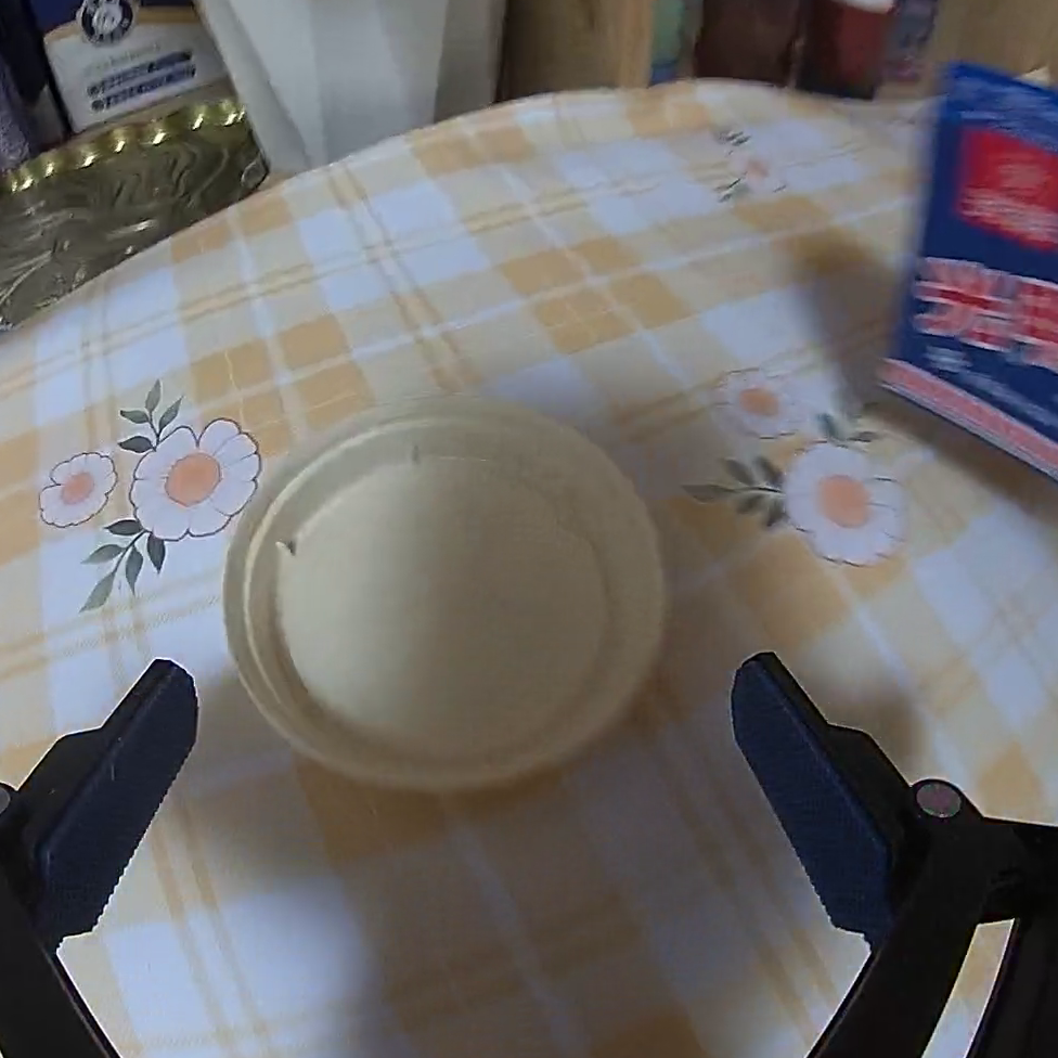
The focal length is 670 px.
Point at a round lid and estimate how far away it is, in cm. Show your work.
Location: (442, 589)
Edge pixels: (229, 634), (658, 556)
Size in pixels = √((658 − 229)² + (634 − 556)²) = 436 px
Real size ≈ 10.0 cm
Distance = focal length × real size / size in pixels = 670 × 10.0 / 436 = 15.4 cm
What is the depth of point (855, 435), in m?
0.171
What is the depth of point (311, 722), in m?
0.132
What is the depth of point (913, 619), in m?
0.137
